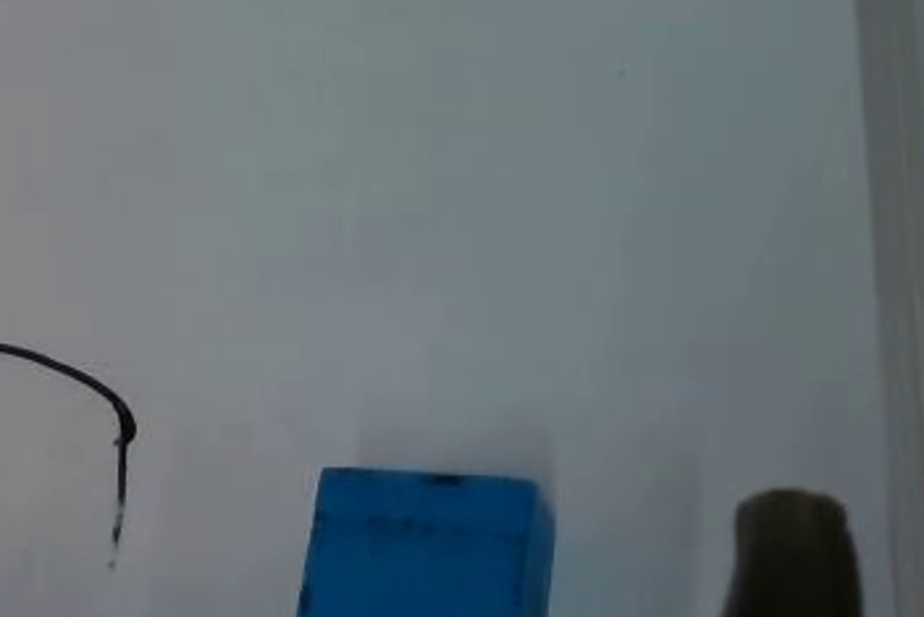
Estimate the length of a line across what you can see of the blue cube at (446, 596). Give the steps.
Actual span ≈ 5.8 cm
Edge pixels: (302, 584), (548, 605)
Apparent span = √((548 − 302)² + (605 − 584)²) = 247 px
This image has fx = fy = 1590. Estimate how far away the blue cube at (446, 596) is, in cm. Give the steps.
Distance = focal length × actual span / apparent span = 1590 × 5.8 / 247 = 37.3 cm
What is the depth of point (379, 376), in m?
0.43
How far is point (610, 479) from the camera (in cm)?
41.6
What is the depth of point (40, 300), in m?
0.45
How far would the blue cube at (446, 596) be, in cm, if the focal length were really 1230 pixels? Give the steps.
Distance = focal length × actual span / apparent span = 1230 × 5.8 / 247 = 28.9 cm
